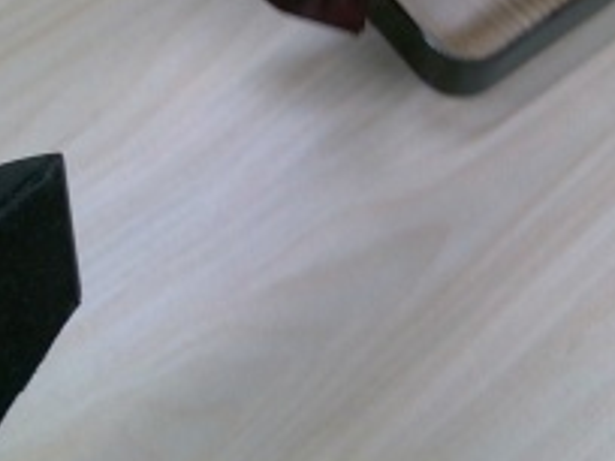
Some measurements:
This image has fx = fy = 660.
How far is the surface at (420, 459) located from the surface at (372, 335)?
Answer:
The distance is about 4.3 centimeters.
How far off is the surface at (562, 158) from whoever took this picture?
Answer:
The camera is 24.0 centimeters from the surface at (562, 158).
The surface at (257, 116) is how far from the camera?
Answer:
Roughly 25.5 centimeters from the viewpoint.
